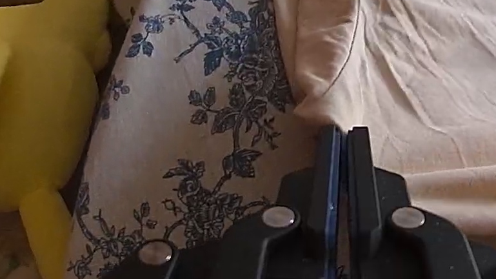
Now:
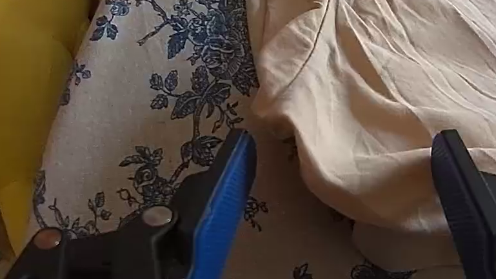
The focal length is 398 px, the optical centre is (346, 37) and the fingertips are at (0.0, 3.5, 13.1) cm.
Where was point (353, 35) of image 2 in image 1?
[379, 52]
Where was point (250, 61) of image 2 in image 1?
[284, 78]
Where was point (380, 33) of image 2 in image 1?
[405, 50]
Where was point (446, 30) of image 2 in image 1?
[464, 48]
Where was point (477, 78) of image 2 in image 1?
[494, 92]
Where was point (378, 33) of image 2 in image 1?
[403, 49]
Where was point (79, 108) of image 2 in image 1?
[120, 122]
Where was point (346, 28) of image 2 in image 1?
[374, 45]
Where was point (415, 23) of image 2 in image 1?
[436, 41]
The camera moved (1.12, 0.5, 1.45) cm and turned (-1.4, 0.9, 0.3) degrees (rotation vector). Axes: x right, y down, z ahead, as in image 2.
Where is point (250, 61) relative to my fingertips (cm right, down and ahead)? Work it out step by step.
In image 1: (284, 78)
Lens distortion: small
With the camera's turn undone = (284, 78) rotated by (1.4, -0.9, -0.3) degrees = (278, 69)
Parallax in x = 278 - 250 = 28 px
Pixels from centre = 278 - 346 = -68 px
Depth = (focal length · move right - pixels from centre · move ahead) / parallax = (398 · 1.12 - (-68) · 1.45) / 28 = (445.76 - (-98.6)) / 28 = 544.36 / 28 = 19.4 cm
Right of the camera = (x - centre x) · depth / focal length = (250 - 346) · 19.4 / 398 = -4.7 cm
Down from the camera = (y - centre y) · depth / focal length = (61 - 37) · 19.4 / 398 = 1.2 cm
From the fingertips = (right, down, depth) - fingertips = (-4.7, 1.2, 19.4) - (0.0, 3.5, 13.1) = (-4.7, -2.3, 6.3) cm
Between the fingers? no
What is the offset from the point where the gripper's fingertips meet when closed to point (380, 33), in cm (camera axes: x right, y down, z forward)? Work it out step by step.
In image 1: (405, 50)
Lens distortion: small
With the camera's turn undone = (405, 50) rotated by (1.4, -0.9, -0.3) degrees = (399, 40)
Parallax in x = 399 - 380 = 19 px
Pixels from centre = 399 - 346 = 53 px
Depth = (focal length · move right - pixels from centre · move ahead) / parallax = (398 · 1.12 - 53 · 1.45) / 19 = (445.76 - 76.85) / 19 = 368.91 / 19 = 19.4 cm
Right of the camera = (x - centre x) · depth / focal length = (380 - 346) · 19.4 / 398 = 1.7 cm
Down from the camera = (y - centre y) · depth / focal length = (33 - 37) · 19.4 / 398 = -0.2 cm
From the fingertips = (right, down, depth) - fingertips = (1.7, -0.2, 19.4) - (0.0, 3.5, 13.1) = (1.7, -3.7, 6.3) cm
Between the fingers? no
